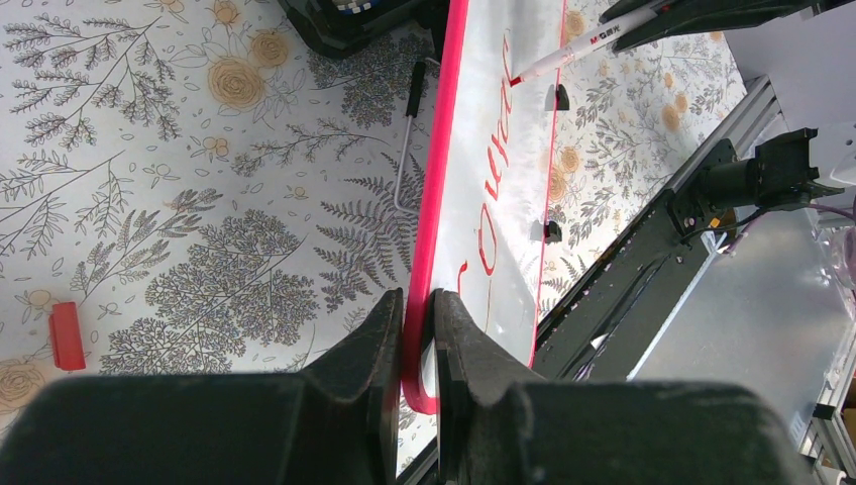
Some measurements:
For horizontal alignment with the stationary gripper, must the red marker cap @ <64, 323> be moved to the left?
no

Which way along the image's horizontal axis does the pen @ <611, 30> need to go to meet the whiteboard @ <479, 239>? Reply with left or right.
left

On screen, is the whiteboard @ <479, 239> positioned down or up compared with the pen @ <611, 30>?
down

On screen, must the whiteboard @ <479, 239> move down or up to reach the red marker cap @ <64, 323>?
down

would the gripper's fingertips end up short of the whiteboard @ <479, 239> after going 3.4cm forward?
yes

